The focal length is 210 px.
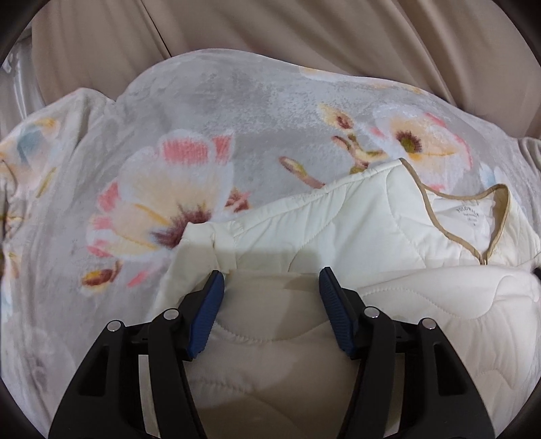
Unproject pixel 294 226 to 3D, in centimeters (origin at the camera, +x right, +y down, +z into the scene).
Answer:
(1.7, 0.3, 14.3)

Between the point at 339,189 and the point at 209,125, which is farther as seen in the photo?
the point at 209,125

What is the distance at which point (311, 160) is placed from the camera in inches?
7.06

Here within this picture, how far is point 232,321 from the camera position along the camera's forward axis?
0.107m

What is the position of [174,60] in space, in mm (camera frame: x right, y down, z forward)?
(-149, -251, 227)

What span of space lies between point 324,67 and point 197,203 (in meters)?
0.296

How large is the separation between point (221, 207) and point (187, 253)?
0.154ft

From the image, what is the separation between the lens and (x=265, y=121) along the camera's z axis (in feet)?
0.688

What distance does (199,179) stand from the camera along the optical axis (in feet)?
0.566

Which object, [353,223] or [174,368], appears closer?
[174,368]

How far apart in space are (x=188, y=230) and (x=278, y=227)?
0.205 ft

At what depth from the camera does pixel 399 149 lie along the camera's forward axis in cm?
18.0

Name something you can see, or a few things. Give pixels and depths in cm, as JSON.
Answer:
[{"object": "large pink-tipped cream flower", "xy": [168, 199], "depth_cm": 16.3}]

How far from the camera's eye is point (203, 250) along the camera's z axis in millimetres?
132

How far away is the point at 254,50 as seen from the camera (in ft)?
0.804

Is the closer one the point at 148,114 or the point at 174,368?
the point at 174,368

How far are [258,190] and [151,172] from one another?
0.358 feet

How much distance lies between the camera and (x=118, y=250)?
138 millimetres
